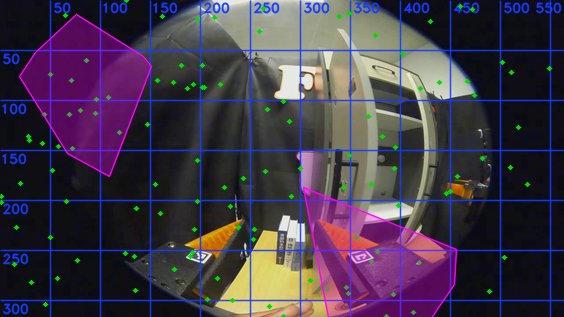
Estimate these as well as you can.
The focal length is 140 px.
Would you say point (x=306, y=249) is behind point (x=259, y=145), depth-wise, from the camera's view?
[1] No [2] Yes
[1]
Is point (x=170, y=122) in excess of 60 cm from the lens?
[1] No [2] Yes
[1]
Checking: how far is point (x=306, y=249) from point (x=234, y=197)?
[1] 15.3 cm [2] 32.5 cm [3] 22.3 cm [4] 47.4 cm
[4]
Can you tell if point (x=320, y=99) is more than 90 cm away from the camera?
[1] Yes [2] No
[2]
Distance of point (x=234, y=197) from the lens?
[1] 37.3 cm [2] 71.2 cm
[2]
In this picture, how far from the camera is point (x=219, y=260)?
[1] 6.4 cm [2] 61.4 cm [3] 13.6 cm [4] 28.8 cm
[1]
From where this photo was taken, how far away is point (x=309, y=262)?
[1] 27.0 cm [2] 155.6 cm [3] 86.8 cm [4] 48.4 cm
[4]
